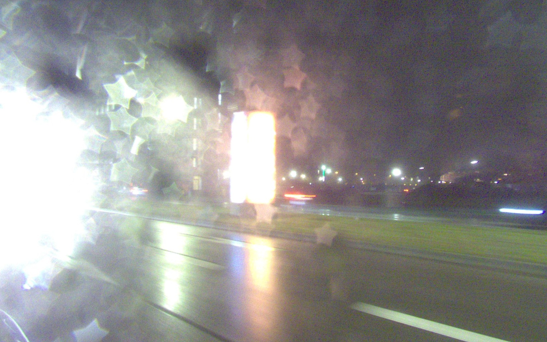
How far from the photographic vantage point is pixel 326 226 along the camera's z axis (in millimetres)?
9476

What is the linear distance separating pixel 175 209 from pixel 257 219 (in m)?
6.18

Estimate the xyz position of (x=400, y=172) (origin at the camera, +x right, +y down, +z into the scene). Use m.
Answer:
(8.84, 0.12, 22.30)

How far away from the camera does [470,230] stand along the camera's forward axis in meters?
8.83

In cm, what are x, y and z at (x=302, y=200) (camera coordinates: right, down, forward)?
(165, 167, 1875)

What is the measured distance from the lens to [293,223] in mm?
10095

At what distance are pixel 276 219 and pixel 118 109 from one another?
69.4m

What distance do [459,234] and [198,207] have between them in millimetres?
12874

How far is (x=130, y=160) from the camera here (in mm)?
65830

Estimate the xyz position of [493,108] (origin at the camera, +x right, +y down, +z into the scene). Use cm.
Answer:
(1330, -365, 1935)

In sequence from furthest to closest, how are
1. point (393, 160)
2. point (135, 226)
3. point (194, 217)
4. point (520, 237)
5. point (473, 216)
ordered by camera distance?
point (393, 160)
point (473, 216)
point (194, 217)
point (135, 226)
point (520, 237)

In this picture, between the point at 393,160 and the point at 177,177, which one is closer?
the point at 393,160

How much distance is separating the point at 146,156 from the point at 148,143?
7.86 feet

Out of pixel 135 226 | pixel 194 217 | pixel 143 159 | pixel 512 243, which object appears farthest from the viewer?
pixel 143 159

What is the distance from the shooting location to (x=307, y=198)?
1862 centimetres

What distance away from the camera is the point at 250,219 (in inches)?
470

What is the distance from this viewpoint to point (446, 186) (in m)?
52.9

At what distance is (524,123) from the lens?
18860 millimetres

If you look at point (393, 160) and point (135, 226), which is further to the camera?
point (393, 160)

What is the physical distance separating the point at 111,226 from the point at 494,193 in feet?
191

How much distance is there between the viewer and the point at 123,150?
224ft

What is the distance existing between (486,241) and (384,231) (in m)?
2.37

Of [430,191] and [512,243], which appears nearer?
[512,243]
